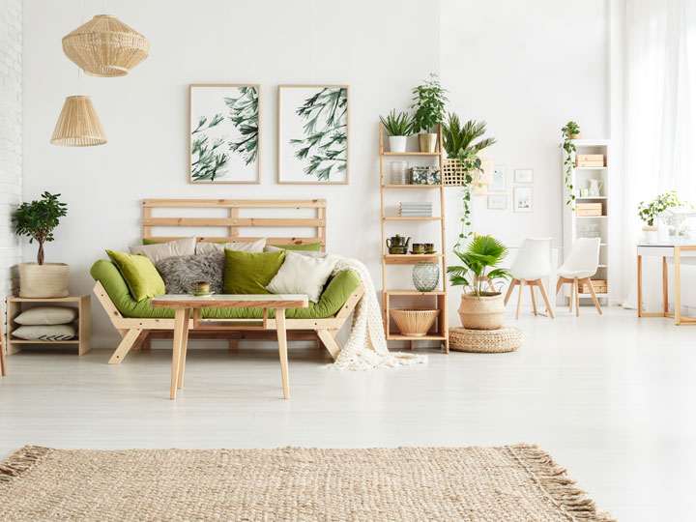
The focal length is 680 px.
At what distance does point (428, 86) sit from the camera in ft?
18.1

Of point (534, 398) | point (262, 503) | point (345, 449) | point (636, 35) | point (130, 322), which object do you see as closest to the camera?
point (262, 503)

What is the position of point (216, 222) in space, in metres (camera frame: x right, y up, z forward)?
(-1.06, 0.31, 5.47)

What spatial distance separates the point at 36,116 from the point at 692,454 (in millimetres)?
5126

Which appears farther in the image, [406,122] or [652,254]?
[652,254]

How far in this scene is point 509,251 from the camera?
8922mm

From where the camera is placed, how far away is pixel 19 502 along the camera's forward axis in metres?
2.11

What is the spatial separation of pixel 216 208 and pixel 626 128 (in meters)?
5.81

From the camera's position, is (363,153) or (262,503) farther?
(363,153)

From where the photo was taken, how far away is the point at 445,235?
5531mm

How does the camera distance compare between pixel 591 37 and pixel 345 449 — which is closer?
pixel 345 449

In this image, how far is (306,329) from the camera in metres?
4.95

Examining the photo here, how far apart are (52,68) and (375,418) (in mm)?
4066

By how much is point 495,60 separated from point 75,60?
6.29 metres

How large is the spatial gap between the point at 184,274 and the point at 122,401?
62.4 inches

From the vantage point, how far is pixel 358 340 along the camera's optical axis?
4.89 meters

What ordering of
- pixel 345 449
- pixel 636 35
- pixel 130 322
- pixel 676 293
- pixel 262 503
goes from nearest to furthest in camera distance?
pixel 262 503
pixel 345 449
pixel 130 322
pixel 676 293
pixel 636 35

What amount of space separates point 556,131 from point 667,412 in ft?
20.1

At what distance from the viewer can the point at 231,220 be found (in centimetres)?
548

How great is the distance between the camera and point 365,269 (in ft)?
16.8

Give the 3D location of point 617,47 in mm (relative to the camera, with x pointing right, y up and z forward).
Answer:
(3496, 2768, 8836)

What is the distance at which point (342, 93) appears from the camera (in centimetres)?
550

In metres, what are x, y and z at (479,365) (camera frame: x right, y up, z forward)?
(0.91, -0.72, 4.70)
